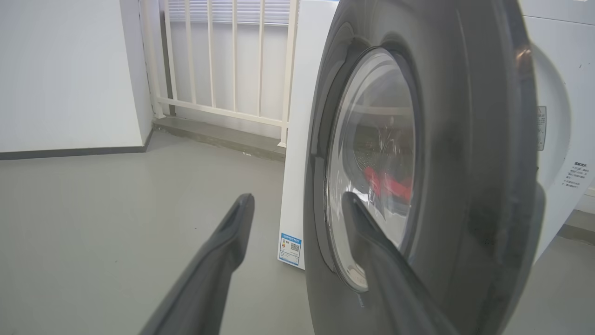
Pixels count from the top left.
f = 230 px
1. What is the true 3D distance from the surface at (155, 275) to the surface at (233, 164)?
2.7 feet.
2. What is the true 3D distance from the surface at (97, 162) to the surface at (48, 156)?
1.1 feet.
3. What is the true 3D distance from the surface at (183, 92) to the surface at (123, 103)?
1.3 feet.
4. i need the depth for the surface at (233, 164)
4.6 feet.
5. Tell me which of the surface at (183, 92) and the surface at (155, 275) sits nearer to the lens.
The surface at (155, 275).
